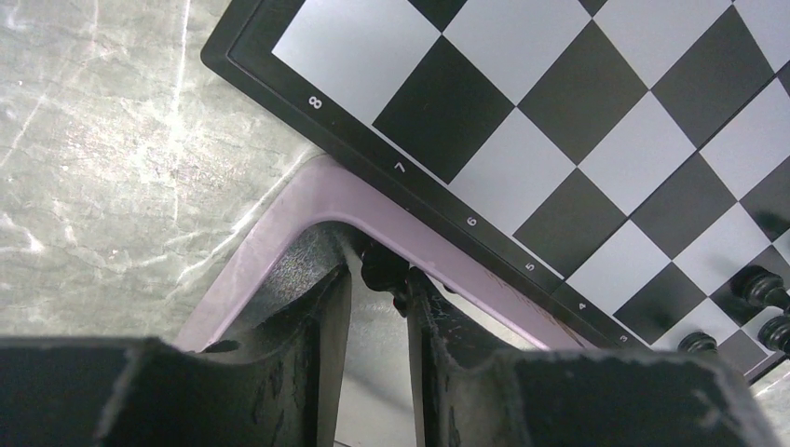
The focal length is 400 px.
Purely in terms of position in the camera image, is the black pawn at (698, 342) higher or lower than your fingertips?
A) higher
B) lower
B
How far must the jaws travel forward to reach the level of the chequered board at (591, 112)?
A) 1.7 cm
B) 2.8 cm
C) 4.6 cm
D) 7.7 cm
B
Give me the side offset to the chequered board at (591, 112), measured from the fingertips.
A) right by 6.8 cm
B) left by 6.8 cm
A
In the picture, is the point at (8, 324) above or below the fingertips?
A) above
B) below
B
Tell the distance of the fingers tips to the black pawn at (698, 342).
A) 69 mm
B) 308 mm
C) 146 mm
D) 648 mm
C
